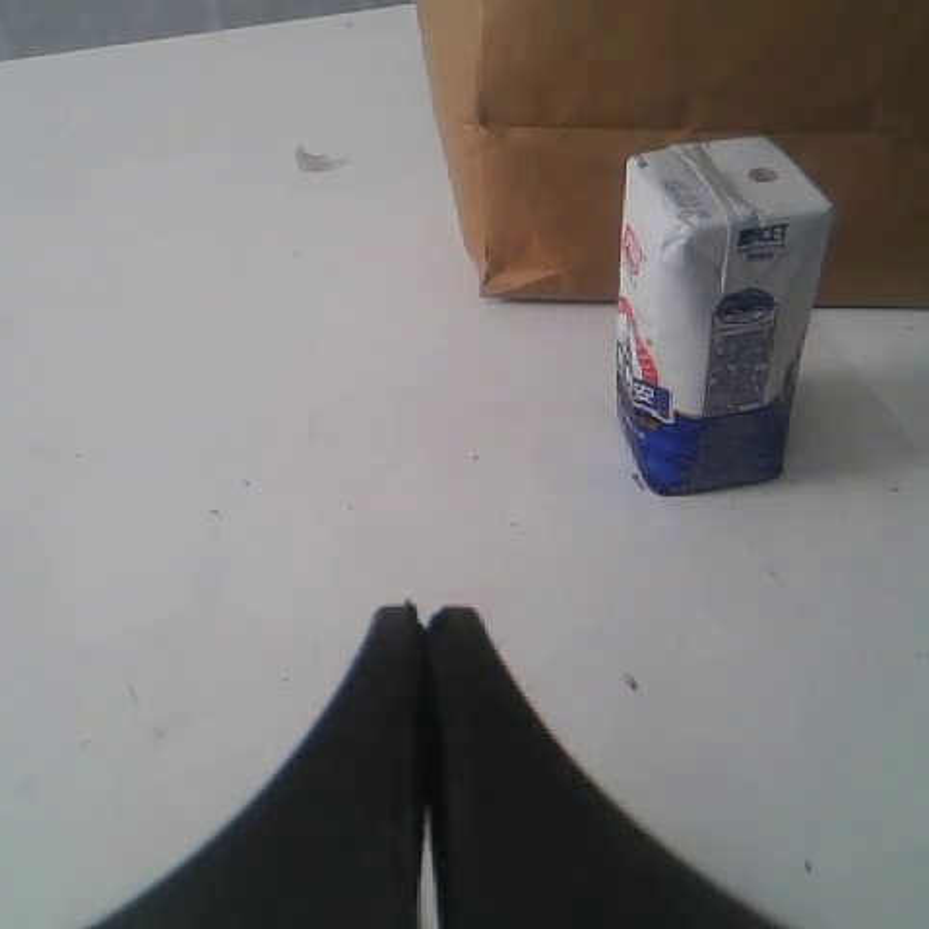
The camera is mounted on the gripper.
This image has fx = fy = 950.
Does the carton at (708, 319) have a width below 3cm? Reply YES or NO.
NO
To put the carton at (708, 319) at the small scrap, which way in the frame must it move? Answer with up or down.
up
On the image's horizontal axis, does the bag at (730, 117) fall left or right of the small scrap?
right
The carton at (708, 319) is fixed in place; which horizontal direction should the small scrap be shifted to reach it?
right
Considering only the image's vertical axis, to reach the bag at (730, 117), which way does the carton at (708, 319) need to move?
up
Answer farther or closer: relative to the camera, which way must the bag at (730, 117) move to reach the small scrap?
farther
